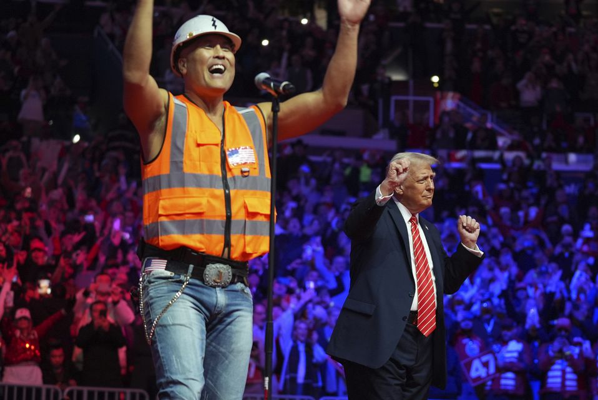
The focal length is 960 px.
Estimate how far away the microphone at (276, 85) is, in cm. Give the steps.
Edge pixels: (255, 76), (292, 91)
True span across the line of sight ≈ 18.9 cm
Apparent span = √((292 - 255)² + (91 - 76)²) = 40 px
Distance = focal length · true span / apparent span = 960 · 18.9 / 40 = 453.6 cm
